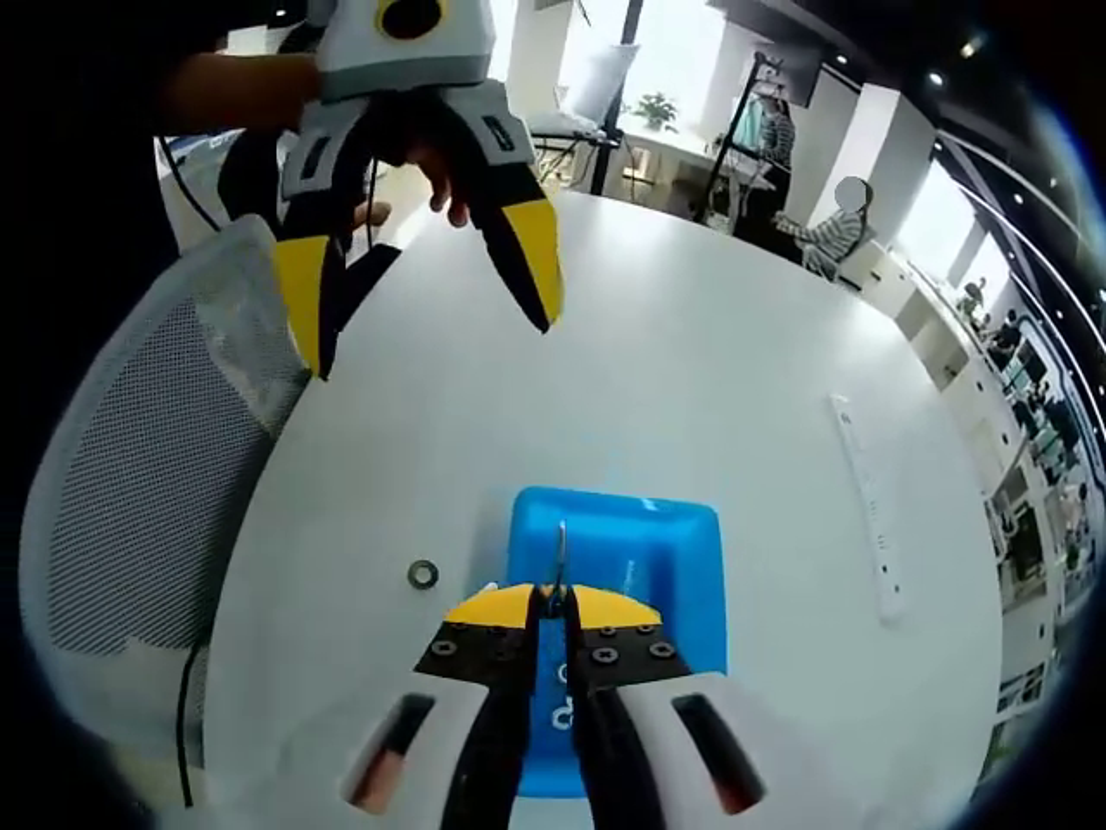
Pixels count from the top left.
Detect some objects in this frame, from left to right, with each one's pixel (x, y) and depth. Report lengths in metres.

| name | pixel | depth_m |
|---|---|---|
| small metal ring | [422, 574] | 0.205 |
| blue plastic tray | [664, 555] | 0.230 |
| white desk | [671, 151] | 1.541 |
| white desk | [683, 360] | 0.363 |

